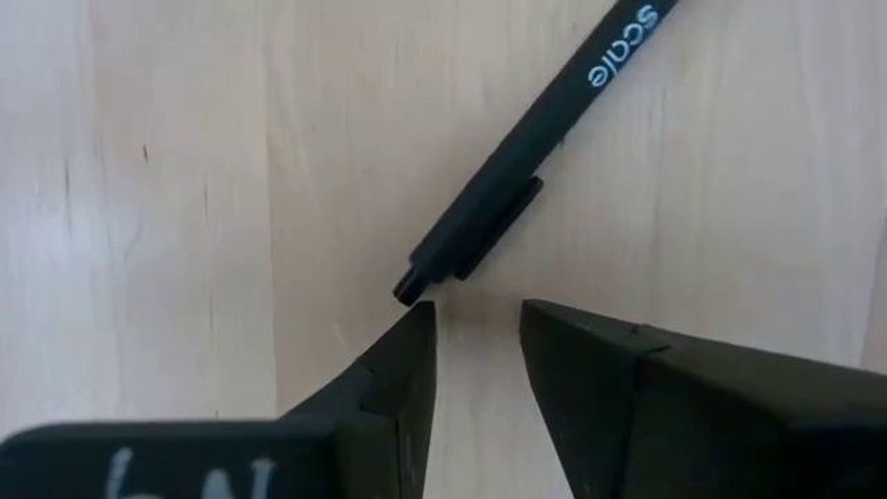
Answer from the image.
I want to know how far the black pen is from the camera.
About 9.9 cm.
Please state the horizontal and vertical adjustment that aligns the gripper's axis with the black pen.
0.2 cm to the right and 3.2 cm up should do it.
